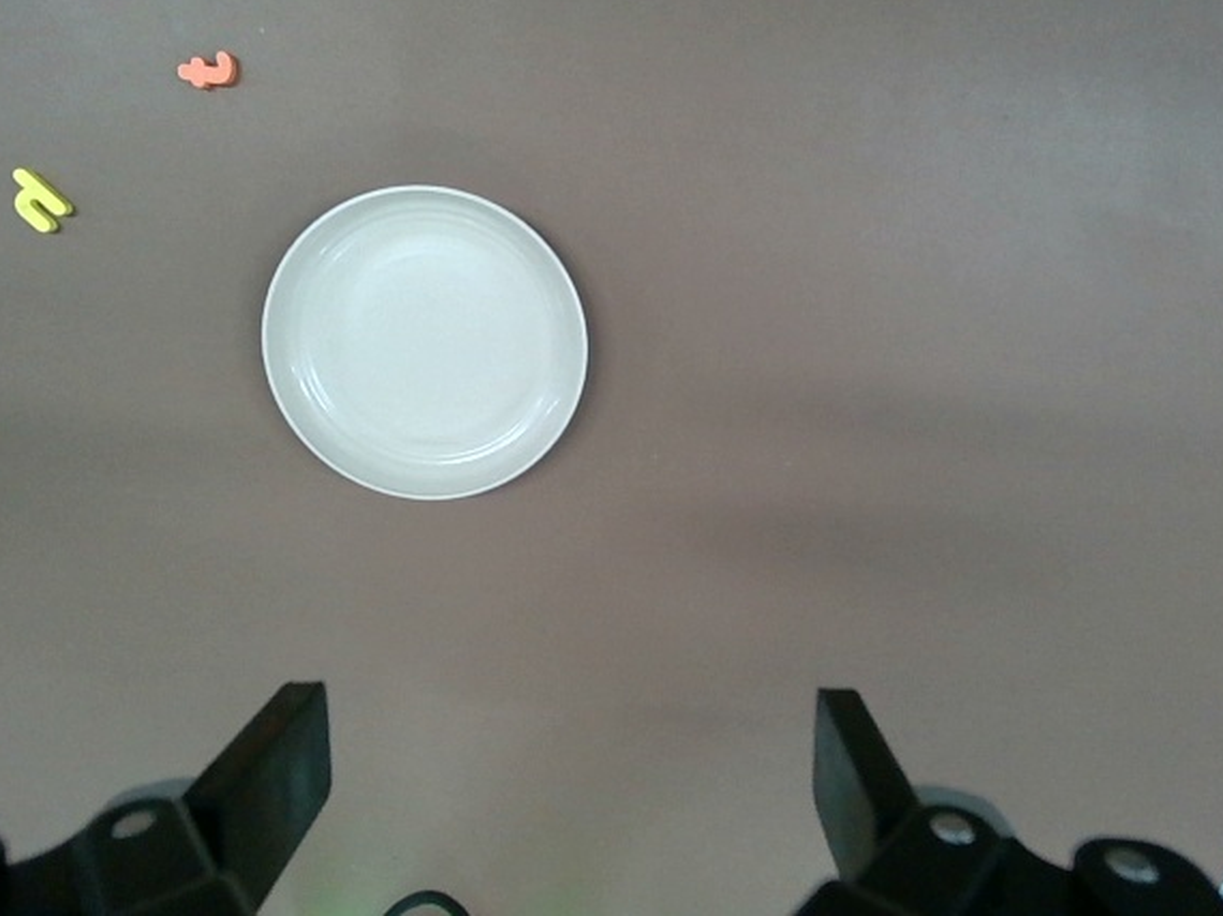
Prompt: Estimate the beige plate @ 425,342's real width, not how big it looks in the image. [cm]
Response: About 20.1 cm.

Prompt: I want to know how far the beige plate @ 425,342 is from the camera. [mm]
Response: About 531 mm.

